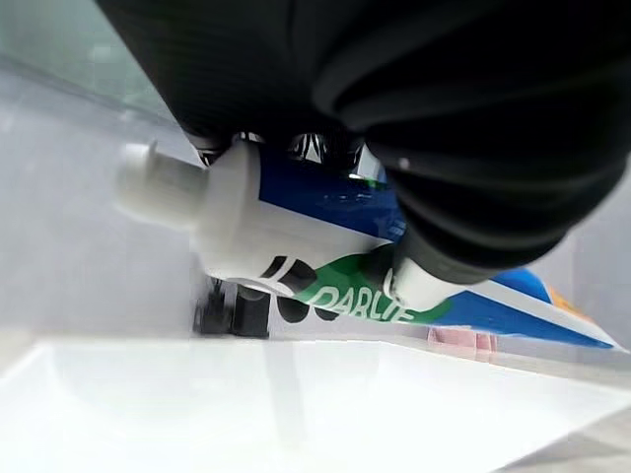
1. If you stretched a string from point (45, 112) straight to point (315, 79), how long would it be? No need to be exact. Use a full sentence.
The Euclidean distance from point (45, 112) to point (315, 79) measures 19in.
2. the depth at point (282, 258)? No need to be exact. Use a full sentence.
Point (282, 258) is at a depth of 4in.
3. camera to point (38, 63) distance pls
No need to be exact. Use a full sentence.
The camera's distance to point (38, 63) comes out to 15in.
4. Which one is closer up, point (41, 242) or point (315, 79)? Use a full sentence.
Of point (41, 242) and point (315, 79), the shallower in depth is point (315, 79).
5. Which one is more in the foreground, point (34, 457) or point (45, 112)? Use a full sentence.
Depth-wise, of point (34, 457) and point (45, 112), the nearer is point (34, 457).
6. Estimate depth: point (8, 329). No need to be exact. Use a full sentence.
By my estimate, point (8, 329) is 14in from the camera.
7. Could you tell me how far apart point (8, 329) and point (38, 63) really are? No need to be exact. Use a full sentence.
Measured point to point, point (8, 329) and point (38, 63) are 13in apart.
